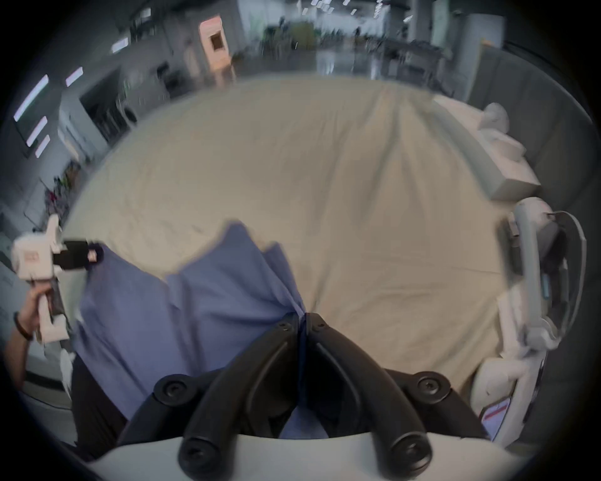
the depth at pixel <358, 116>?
about 11.6 in
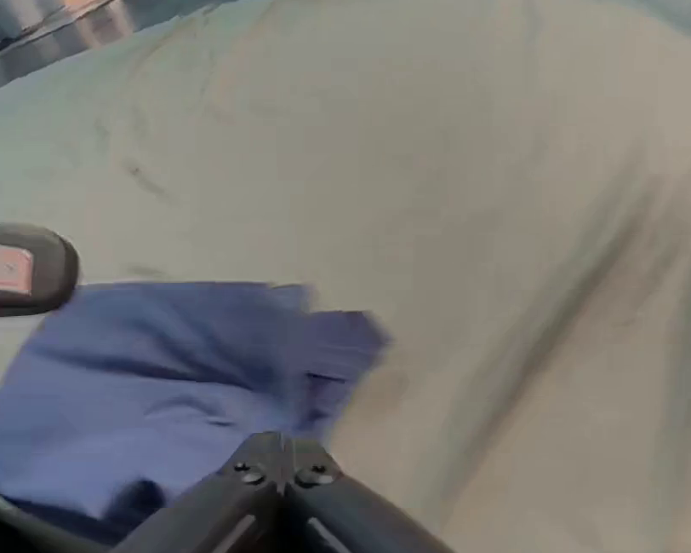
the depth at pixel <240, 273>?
about 13.3 in
